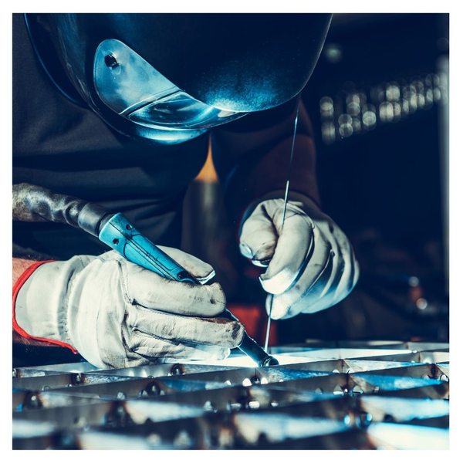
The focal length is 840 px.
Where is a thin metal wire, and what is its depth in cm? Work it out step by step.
Position in the image: (285, 214)
Edge pixels: (266, 350), (301, 91)
Apparent size = sqrt((301 - 266)^2 + (350 - 91)^2) = 261 px
True size ≈ 27.3 cm
Depth = focal length * true size / apparent size = 840 * 27.3 / 261 = 87.9 cm
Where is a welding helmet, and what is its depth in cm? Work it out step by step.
Position in the image: (177, 66)
Edge pixels: (43, 66), (314, 64)
Apparent size = sqrt((314 - 43)^2 + (66 - 64)^2) = 271 px
True size ≈ 24.6 cm
Depth = focal length * true size / apparent size = 840 * 24.6 / 271 = 76.3 cm
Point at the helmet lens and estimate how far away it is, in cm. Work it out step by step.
Position in the image: (149, 92)
Edge pixels: (93, 62), (214, 126)
Apparent size = sqrt((214 - 93)^2 + (126 - 62)^2) = 137 px
True size ≈ 12.6 cm
Depth = focal length * true size / apparent size = 840 * 12.6 / 137 = 77.3 cm
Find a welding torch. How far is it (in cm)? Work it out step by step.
Position in the image: (114, 238)
Edge pixels: (24, 183), (276, 361)
Apparent size = sqrt((276 - 24)^2 + (361 - 183)^2) = 309 px
True size ≈ 29.1 cm
Depth = focal length * true size / apparent size = 840 * 29.1 / 309 = 79.1 cm
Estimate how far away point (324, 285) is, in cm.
90.1
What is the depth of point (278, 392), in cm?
67.3
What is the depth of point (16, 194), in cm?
79.1
